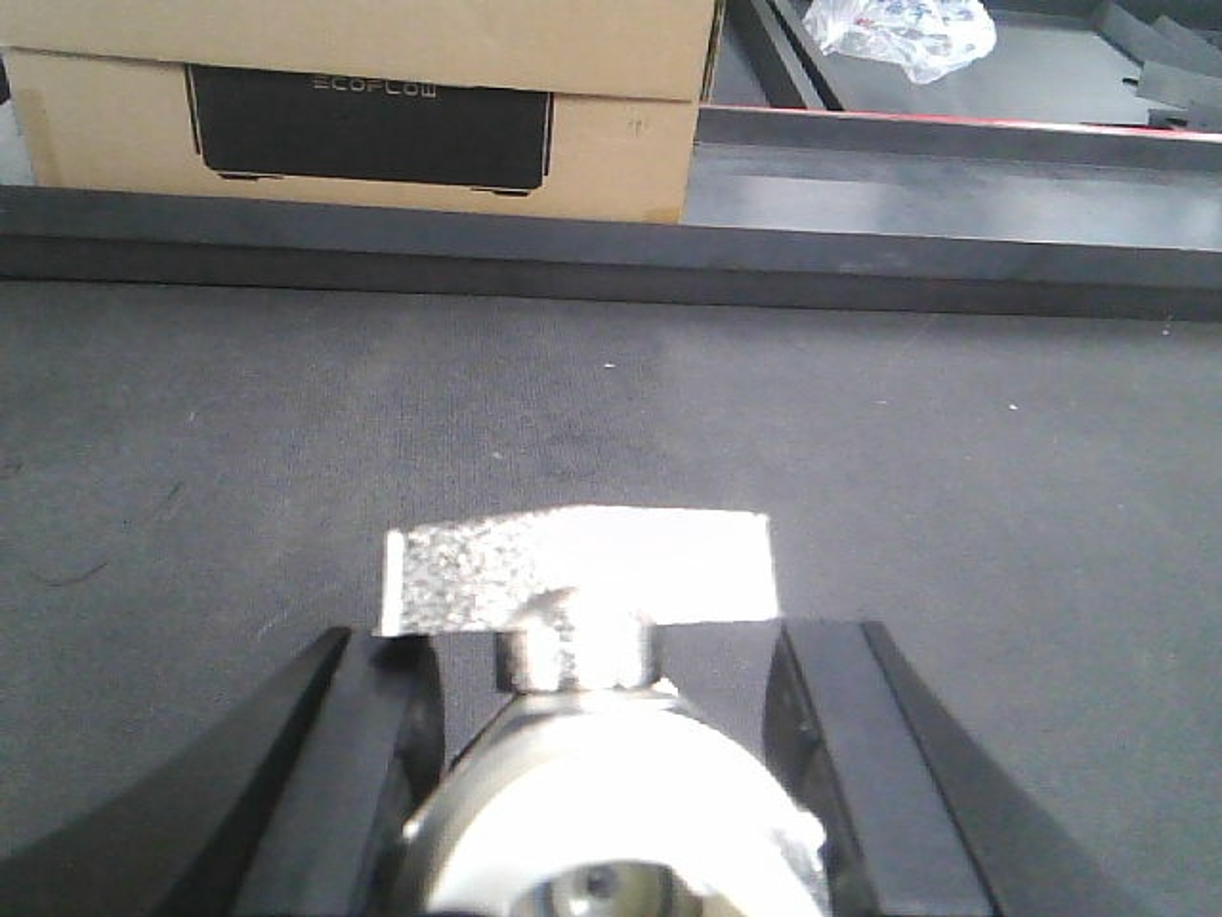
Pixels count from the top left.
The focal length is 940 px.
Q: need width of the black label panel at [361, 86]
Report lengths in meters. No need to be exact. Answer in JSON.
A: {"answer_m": 0.07}
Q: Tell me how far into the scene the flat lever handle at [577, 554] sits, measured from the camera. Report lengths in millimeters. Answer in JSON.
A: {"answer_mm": 105}
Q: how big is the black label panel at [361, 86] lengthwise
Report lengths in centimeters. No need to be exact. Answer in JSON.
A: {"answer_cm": 25}
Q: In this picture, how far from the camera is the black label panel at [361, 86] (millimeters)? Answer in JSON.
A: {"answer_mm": 658}
